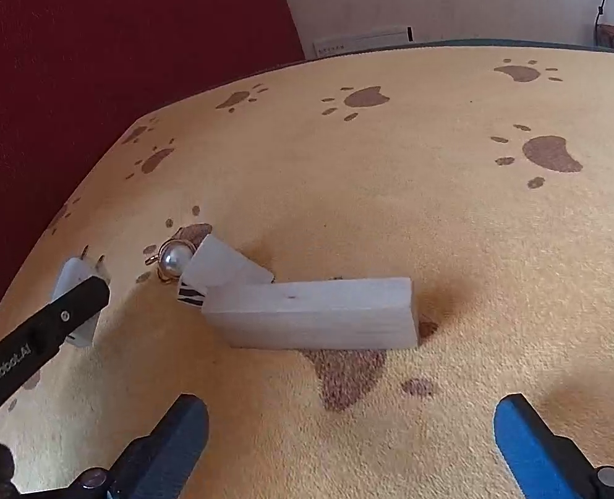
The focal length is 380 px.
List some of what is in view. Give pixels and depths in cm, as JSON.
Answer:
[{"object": "wooden block", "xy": [317, 313], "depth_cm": 14.3}]

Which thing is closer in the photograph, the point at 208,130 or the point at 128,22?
the point at 208,130

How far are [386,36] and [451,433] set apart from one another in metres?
1.588

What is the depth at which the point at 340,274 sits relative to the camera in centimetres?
18.7

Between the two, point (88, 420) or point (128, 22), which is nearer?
point (88, 420)

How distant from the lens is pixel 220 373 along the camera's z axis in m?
0.171

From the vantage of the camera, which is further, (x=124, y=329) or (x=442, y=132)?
(x=442, y=132)

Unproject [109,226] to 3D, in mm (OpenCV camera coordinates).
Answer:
(-179, -25, 314)

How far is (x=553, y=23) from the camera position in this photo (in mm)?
1075

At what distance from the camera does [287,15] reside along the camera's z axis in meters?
1.313

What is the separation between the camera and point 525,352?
0.423 ft

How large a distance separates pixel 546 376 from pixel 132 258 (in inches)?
10.52

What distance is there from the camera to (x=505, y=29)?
3.873ft

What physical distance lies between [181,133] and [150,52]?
35.6 cm

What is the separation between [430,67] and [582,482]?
0.362 metres

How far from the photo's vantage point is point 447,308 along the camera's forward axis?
155 mm

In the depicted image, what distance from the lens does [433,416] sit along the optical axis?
12.6cm

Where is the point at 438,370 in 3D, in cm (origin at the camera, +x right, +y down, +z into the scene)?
(5.1, 4.7, 13.8)
